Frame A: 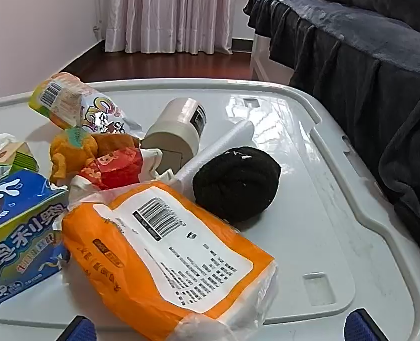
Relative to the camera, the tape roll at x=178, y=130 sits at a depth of 258 mm.
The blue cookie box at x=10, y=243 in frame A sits 151 mm from the camera.
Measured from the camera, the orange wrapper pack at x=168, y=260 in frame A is 156 mm away.
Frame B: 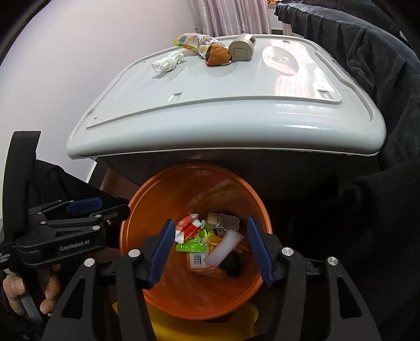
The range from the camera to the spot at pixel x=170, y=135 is 184 mm.
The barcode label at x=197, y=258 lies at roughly 390 mm from the camera.
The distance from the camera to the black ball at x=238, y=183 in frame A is 209 mm.
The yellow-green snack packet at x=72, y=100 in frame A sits 301 mm from the camera.
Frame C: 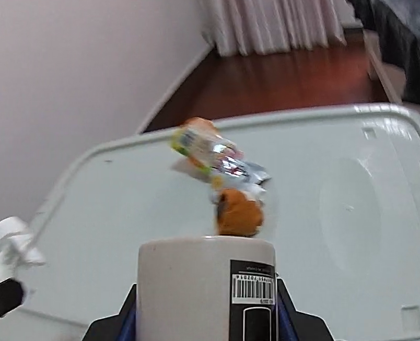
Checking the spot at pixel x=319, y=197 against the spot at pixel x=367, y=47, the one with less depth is the spot at pixel x=319, y=197.
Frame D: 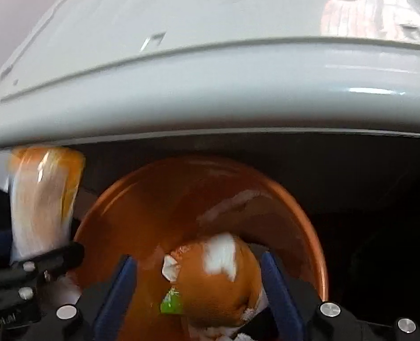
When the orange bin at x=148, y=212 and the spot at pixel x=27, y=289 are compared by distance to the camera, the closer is the spot at pixel x=27, y=289.
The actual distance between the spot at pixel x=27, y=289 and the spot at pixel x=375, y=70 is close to 233 mm.
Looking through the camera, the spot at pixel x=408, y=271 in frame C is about 252 mm away.
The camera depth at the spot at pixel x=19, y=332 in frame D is 59 mm.
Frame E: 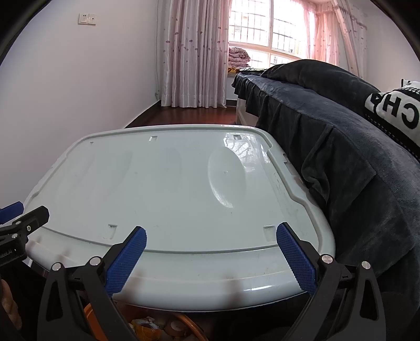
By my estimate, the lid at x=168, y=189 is 265 mm from the camera.
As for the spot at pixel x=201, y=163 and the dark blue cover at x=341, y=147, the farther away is the spot at pixel x=201, y=163.
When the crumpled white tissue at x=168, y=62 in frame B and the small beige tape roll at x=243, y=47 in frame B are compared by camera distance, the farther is the crumpled white tissue.
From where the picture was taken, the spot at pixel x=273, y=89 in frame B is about 183 mm away.
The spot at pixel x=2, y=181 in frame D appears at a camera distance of 597 mm.
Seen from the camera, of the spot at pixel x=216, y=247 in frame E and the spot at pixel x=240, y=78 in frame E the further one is the spot at pixel x=240, y=78 in frame E.
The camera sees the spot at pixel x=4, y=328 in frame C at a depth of 323 mm.
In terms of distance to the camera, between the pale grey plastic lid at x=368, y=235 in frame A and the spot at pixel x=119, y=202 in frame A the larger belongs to the pale grey plastic lid at x=368, y=235 in frame A.
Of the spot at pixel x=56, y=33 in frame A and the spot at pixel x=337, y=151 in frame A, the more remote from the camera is the spot at pixel x=56, y=33 in frame A.
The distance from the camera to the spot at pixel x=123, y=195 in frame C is 486 mm.
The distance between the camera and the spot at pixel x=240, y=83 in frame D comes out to 167 mm.
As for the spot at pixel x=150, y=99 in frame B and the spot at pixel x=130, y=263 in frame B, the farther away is the spot at pixel x=150, y=99 in frame B.
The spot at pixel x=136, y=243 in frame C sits 392 mm from the camera.
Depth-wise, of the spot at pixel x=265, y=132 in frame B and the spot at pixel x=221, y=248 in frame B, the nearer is the spot at pixel x=265, y=132 in frame B.
